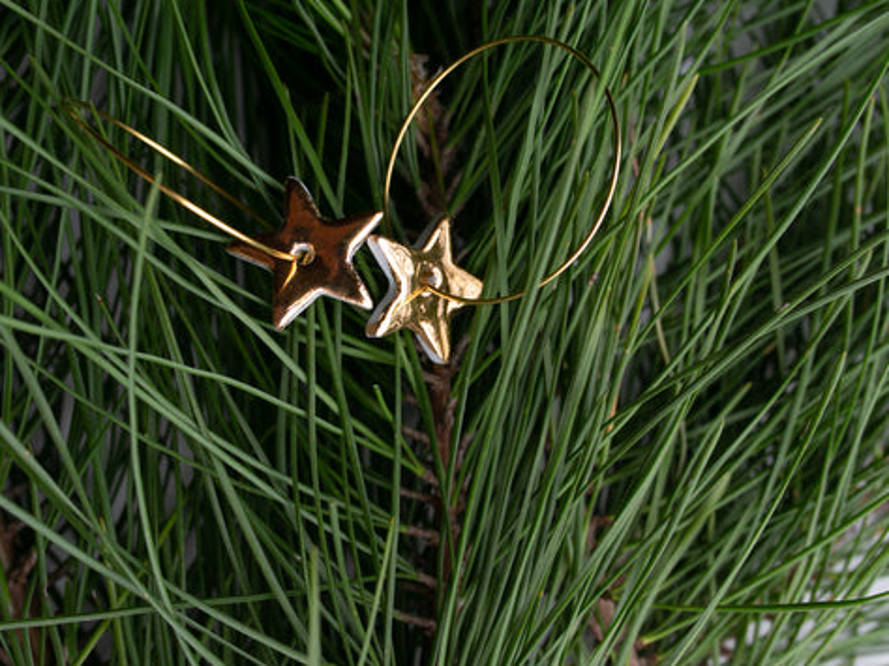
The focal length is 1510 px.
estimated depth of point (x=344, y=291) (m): 0.178
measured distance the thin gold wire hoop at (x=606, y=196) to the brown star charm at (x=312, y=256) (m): 0.037
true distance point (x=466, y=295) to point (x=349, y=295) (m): 0.016
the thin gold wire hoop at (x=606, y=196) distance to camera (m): 0.183
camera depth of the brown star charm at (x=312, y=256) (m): 0.177
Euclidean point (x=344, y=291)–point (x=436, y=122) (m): 0.031
